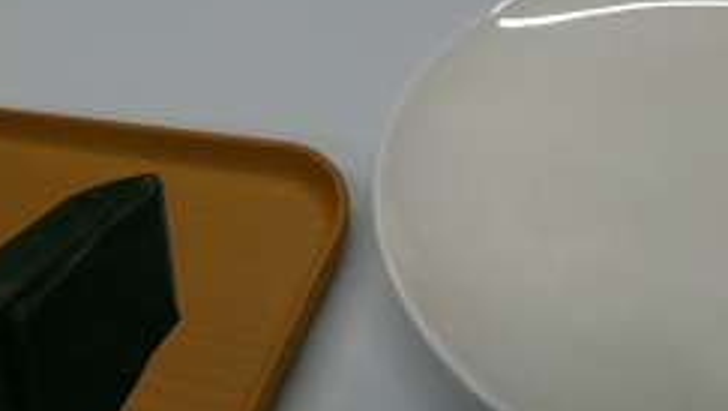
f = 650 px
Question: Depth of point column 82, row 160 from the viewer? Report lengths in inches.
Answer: 10.3

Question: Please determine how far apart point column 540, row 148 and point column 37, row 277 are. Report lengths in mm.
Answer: 169

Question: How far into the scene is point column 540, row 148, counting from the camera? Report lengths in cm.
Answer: 20.8

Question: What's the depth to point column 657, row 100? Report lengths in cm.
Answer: 20.8

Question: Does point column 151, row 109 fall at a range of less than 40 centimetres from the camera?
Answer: yes

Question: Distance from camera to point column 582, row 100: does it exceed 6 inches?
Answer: yes

